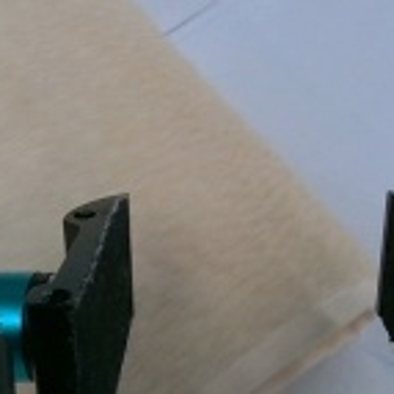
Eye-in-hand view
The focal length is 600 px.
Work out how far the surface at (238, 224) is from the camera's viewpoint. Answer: 149 mm
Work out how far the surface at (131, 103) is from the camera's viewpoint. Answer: 176 mm
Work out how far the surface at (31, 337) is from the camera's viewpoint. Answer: 73 mm
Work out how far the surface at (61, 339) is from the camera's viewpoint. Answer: 72 mm
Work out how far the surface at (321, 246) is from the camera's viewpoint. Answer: 146 mm
